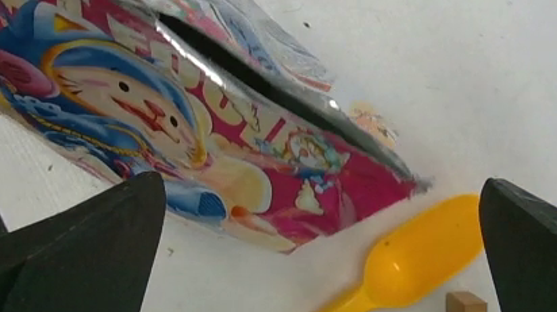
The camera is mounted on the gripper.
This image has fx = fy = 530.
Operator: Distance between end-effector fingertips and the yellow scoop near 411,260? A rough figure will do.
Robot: 32cm
